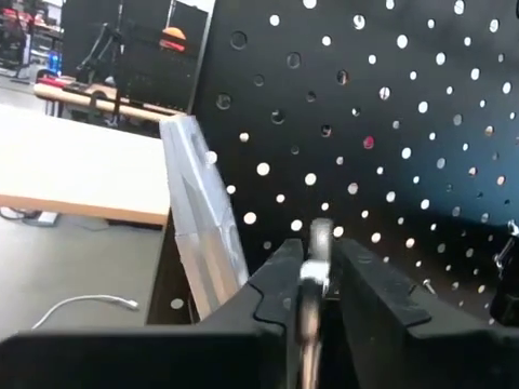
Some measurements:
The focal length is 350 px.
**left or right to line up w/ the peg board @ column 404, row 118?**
right

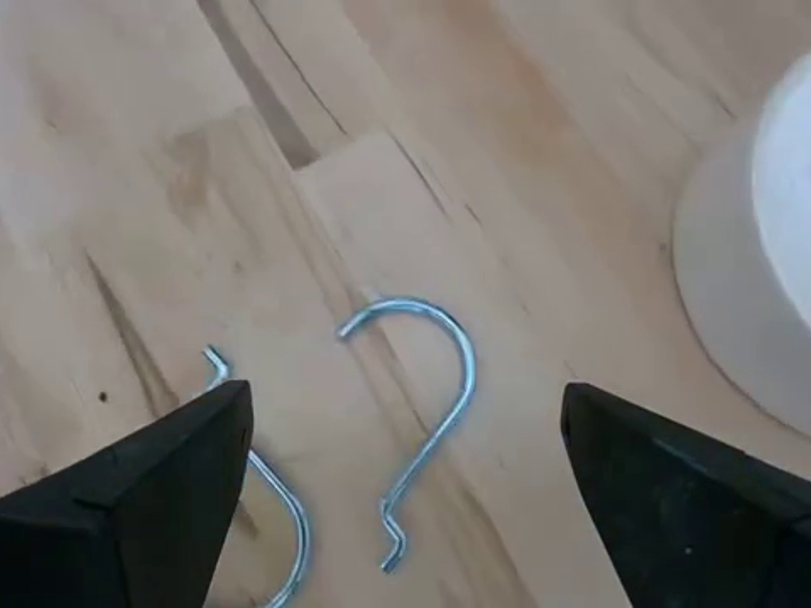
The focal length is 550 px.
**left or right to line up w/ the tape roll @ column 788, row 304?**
right

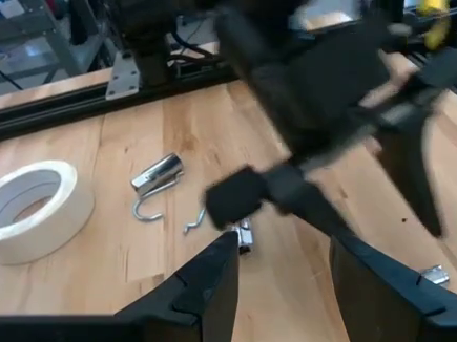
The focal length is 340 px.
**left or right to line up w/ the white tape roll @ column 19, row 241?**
left

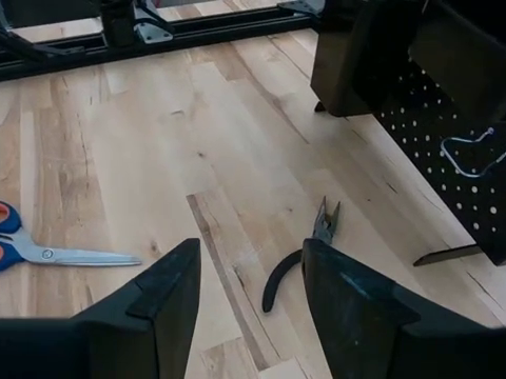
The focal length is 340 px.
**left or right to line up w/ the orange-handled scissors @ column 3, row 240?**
left

